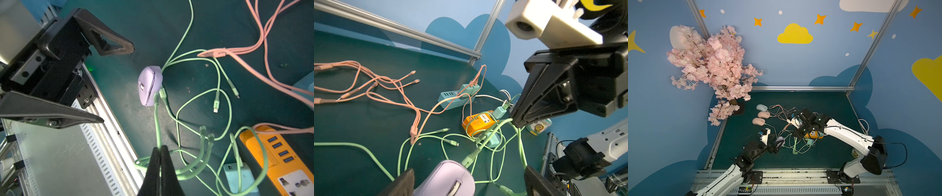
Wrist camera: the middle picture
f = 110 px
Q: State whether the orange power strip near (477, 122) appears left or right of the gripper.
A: right
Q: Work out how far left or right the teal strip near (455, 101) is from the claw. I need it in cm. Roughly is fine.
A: left 4 centimetres
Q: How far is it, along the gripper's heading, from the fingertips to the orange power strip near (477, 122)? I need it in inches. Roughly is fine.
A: ~8 inches
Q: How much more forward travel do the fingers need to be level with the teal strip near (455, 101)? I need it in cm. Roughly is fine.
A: ~25 centimetres
